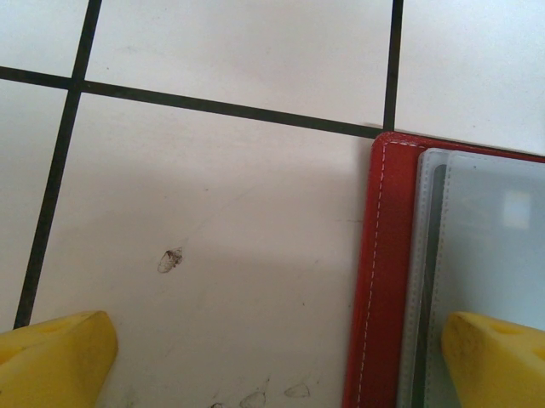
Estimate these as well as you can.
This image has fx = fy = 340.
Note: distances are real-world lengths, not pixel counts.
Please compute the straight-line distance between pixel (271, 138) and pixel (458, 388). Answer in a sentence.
In the real scene, pixel (271, 138) and pixel (458, 388) are separated by 8.7 centimetres, point to point.
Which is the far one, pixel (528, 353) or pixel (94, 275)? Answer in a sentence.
In terms of distance to the camera, between pixel (528, 353) and pixel (94, 275) the larger belongs to pixel (94, 275).
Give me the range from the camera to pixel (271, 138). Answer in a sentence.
The depth of pixel (271, 138) is 10.6 centimetres.
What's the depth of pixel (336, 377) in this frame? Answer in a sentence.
Pixel (336, 377) appears at a camera distance of 9.9 centimetres.
